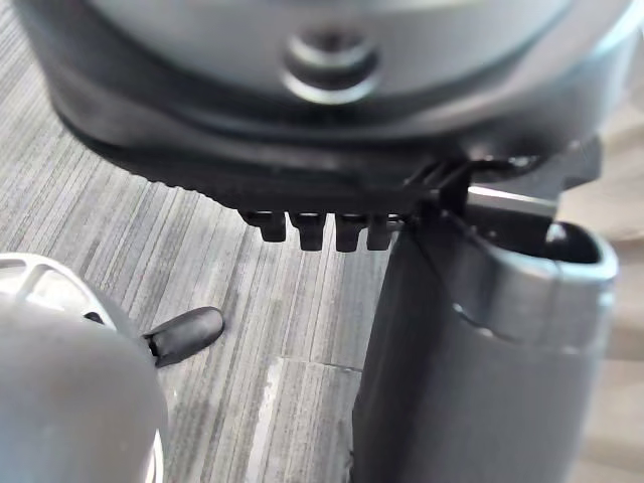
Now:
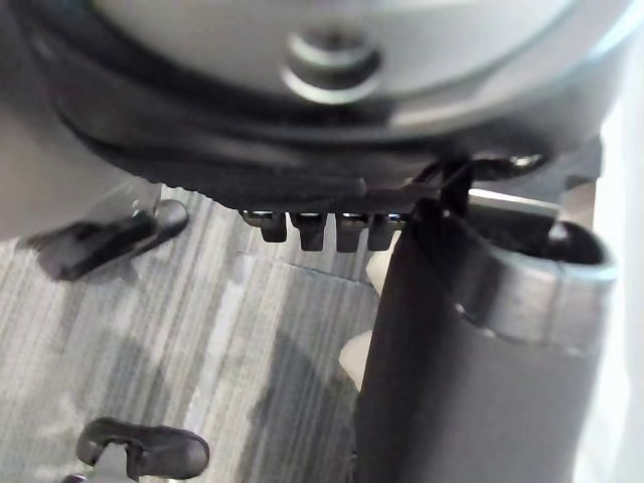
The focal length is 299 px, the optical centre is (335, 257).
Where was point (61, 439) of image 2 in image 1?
out of view
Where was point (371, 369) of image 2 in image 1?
on the gripper
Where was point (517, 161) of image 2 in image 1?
moved
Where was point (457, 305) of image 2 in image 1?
on the gripper
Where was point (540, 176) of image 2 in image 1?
moved
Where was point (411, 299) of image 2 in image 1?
on the gripper
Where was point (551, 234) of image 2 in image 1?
on the gripper
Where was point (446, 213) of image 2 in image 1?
on the gripper
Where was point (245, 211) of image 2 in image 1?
on the gripper
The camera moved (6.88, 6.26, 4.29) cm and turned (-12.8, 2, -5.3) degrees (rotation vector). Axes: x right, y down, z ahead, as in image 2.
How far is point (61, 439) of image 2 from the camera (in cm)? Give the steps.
Same point in image 1: out of view, so can't triangulate
Depth by eye ≈ 52.3 cm
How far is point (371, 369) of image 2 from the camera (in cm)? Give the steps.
Same point in image 1: it moves with the camera, so can't triangulate
Depth by eye ≈ 7.7 cm
